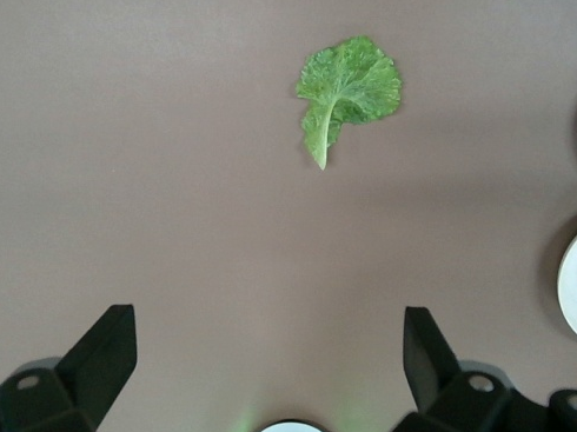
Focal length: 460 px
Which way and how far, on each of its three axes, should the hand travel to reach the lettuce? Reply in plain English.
To get to the lettuce: 3.0 inches to the right, 4.8 inches up and 16.8 inches forward.
